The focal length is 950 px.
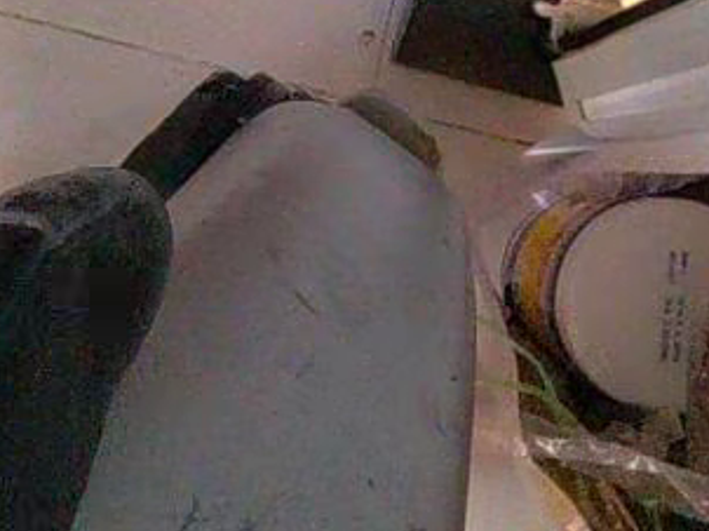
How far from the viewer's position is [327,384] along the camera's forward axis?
5.10 inches

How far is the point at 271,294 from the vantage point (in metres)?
0.139

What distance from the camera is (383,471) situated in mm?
125

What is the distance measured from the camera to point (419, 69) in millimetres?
546

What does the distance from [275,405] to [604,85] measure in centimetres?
35.6

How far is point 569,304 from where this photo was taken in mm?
415

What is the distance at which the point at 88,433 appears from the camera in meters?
0.088

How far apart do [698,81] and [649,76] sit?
0.045 meters

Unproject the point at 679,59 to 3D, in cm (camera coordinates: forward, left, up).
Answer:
(35.9, -12.7, 8.0)

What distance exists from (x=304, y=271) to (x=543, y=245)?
1.017 feet

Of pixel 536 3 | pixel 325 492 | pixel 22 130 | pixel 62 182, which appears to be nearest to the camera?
pixel 62 182

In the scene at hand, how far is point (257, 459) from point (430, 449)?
3.1 centimetres

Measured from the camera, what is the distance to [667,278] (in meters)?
0.406

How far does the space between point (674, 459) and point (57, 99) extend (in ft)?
1.279

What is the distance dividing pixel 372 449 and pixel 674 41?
11.34 inches

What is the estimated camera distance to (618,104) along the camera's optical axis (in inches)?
16.73

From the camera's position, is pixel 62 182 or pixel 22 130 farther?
pixel 22 130

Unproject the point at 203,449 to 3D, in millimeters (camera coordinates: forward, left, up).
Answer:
(111, 17, -20)

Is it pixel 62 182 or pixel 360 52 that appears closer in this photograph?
pixel 62 182

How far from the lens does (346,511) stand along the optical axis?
0.378ft

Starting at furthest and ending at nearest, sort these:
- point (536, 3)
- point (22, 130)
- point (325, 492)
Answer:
point (22, 130) > point (536, 3) > point (325, 492)

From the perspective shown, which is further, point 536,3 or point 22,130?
point 22,130

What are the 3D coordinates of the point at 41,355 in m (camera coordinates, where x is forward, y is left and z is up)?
(0.075, 0.024, -0.007)
